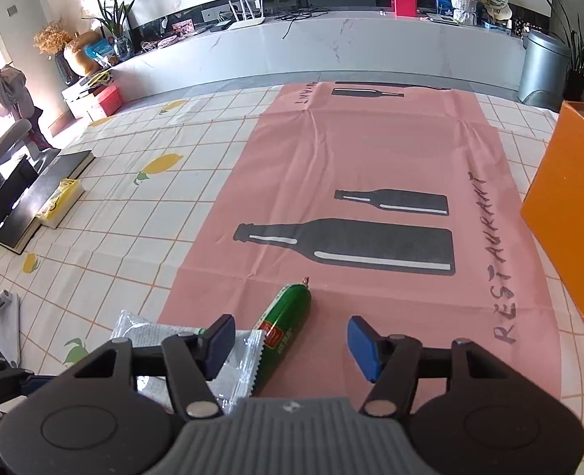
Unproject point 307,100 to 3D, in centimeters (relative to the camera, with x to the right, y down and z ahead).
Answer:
(2.0, -18.1, 37.4)

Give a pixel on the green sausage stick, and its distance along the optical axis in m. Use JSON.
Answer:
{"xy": [286, 326], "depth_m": 0.172}

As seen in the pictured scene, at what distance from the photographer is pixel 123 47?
1.52 m

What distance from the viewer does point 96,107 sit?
1.61 meters

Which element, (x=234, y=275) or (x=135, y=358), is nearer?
(x=135, y=358)

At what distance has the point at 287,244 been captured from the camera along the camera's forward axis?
0.768 feet

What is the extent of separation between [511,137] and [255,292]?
331 mm

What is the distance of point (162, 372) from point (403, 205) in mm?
217

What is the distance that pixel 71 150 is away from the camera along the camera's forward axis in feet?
1.50

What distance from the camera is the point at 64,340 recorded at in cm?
20.6

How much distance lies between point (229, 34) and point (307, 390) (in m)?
1.69

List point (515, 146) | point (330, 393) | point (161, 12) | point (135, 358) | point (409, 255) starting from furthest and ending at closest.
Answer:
point (161, 12)
point (515, 146)
point (409, 255)
point (330, 393)
point (135, 358)

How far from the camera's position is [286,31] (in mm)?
1287

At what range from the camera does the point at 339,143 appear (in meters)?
0.31

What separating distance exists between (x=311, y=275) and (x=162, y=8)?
2120 mm

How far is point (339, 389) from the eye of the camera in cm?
16.0

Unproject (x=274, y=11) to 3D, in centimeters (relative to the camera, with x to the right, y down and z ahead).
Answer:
(-10.3, -129.5, 138.8)

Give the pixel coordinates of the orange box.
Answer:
(576, 220)

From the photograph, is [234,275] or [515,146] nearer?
[234,275]
